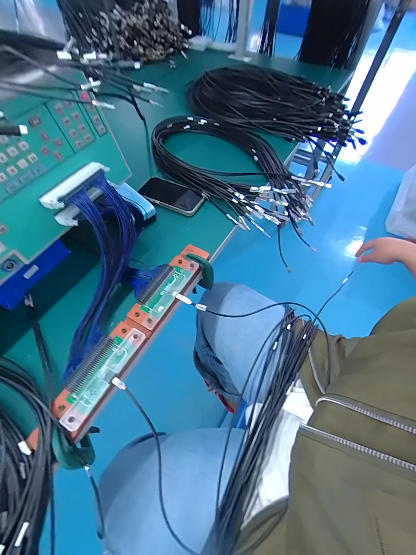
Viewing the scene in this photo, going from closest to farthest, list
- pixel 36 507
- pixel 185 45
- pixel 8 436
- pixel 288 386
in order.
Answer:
pixel 36 507
pixel 8 436
pixel 288 386
pixel 185 45

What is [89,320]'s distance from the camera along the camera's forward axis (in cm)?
36.7

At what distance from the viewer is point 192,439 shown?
0.474 m

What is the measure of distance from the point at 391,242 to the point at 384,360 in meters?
0.377

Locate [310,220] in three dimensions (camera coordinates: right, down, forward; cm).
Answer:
(24.0, -13.4, 57.0)

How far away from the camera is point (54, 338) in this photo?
15.20 inches

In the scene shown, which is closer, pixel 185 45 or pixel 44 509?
pixel 44 509

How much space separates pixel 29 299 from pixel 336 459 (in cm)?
47.1

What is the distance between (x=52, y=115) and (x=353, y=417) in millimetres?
492

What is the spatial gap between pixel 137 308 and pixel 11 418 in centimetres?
20.9

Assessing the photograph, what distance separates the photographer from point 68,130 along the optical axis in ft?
1.136

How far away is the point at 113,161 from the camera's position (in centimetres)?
42.1

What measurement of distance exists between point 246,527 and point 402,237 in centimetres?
166.8

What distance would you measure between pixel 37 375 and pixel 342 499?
1.266 feet

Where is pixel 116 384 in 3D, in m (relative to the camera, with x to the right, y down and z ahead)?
(-0.123, 0.143, 0.326)

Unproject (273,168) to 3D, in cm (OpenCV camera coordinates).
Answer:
(15.6, -26.1, 58.1)

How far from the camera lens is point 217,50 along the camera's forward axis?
1019 millimetres

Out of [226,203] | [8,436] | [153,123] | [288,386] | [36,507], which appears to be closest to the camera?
[36,507]

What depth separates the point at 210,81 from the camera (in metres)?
0.723

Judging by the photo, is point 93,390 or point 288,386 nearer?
point 93,390

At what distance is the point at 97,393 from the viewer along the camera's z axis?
31.8cm

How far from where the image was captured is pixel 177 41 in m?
0.973

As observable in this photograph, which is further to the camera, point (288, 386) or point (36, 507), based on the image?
point (288, 386)
